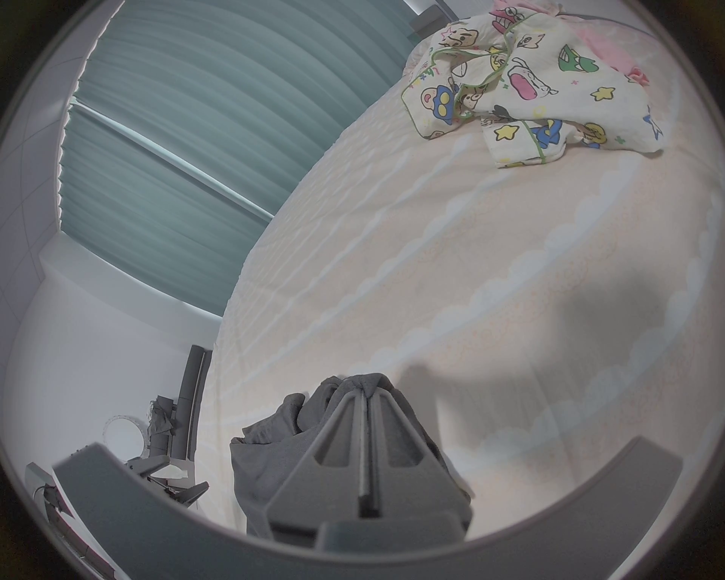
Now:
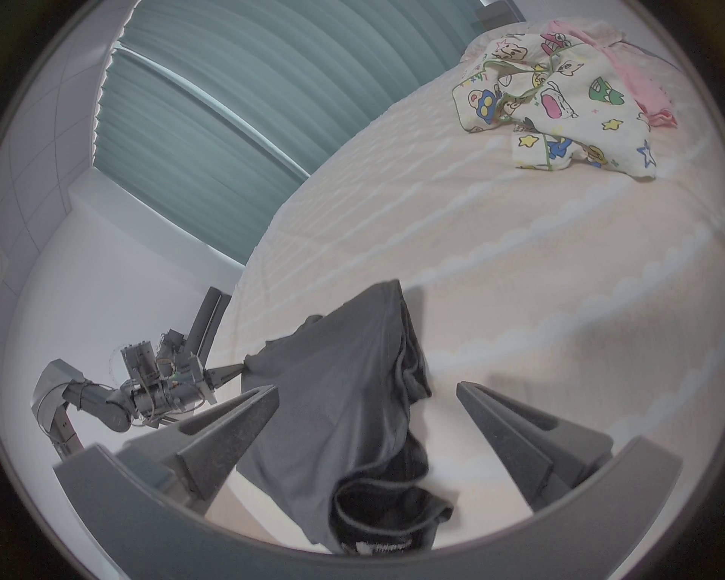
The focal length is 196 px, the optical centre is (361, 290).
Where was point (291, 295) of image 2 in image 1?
[264, 362]
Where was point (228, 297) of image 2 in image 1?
[210, 355]
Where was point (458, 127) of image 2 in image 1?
[415, 135]
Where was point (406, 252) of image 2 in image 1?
[383, 304]
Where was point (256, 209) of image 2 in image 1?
[225, 258]
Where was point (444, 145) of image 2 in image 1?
[403, 159]
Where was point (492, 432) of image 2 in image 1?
on the gripper
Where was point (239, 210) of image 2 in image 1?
[208, 262]
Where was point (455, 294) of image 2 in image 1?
[463, 365]
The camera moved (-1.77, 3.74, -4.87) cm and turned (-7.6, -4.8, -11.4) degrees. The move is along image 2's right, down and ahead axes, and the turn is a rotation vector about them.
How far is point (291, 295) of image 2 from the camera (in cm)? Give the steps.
Match in image 1: (264, 362)
Lens distortion: too large to triangulate
Depth ≈ 37.3 cm
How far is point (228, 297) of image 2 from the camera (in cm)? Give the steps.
Match in image 1: (210, 355)
Lens distortion: too large to triangulate
Depth ≈ 206.6 cm
